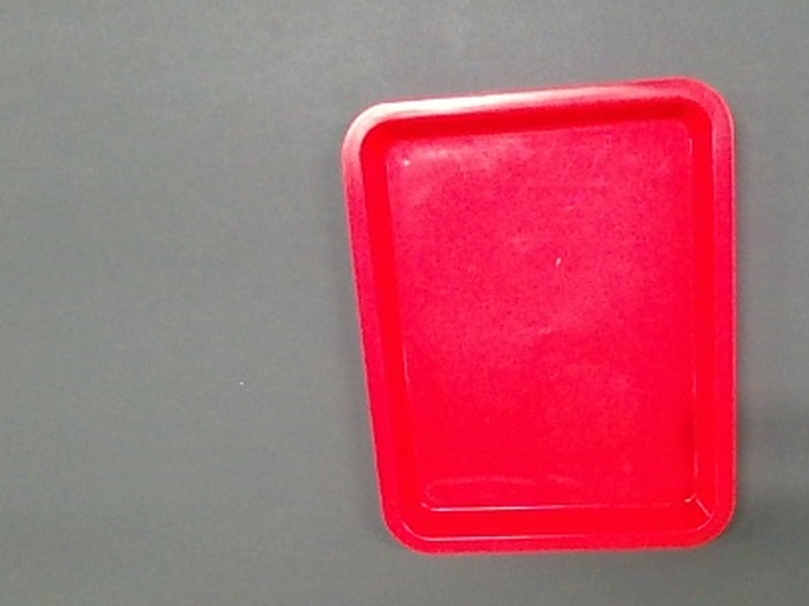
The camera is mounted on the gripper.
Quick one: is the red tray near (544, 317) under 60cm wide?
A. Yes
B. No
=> A
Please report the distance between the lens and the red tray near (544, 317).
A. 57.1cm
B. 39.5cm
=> A
